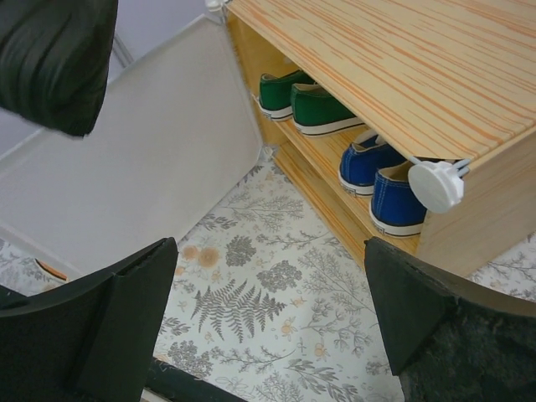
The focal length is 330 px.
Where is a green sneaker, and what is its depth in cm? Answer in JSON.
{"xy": [274, 94], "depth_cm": 49.2}
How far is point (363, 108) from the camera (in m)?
0.266
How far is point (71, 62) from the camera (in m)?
0.170
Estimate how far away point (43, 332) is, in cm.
6.3
